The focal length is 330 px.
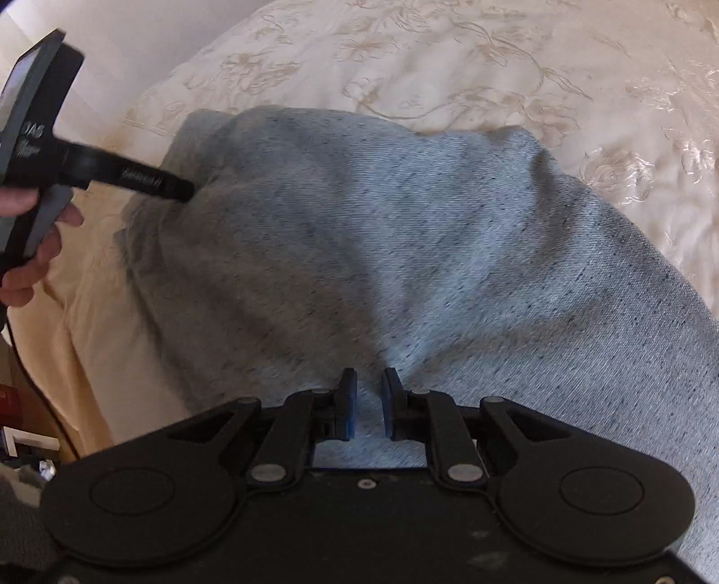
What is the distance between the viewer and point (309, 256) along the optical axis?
6.78 inches

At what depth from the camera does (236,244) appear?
18.4 cm

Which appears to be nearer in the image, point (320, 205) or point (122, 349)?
point (320, 205)

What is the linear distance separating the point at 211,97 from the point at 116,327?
292 mm

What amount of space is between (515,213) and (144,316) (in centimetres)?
28.1

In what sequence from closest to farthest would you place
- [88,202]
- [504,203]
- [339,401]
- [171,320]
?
[339,401] → [504,203] → [171,320] → [88,202]

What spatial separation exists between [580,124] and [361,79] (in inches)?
7.42

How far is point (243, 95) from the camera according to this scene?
0.977ft

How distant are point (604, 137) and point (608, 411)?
0.191 metres

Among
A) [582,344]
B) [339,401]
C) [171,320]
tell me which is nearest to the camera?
[339,401]

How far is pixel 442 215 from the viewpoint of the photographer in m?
0.173

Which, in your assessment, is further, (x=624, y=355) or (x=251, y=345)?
(x=251, y=345)

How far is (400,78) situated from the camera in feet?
0.782

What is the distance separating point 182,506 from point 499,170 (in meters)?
0.191

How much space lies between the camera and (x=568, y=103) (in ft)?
0.630

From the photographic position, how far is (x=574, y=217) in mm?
143

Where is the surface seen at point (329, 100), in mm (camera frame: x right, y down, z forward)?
(-33, -175, 251)

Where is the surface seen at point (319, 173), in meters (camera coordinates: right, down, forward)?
(-0.029, -0.078, 0.190)

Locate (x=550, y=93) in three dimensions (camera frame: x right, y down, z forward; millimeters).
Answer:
(145, -168, 199)

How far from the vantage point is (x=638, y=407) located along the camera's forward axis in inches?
4.72

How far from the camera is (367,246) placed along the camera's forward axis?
0.563ft

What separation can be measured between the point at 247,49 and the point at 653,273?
51.2 cm

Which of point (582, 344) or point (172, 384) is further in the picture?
point (172, 384)
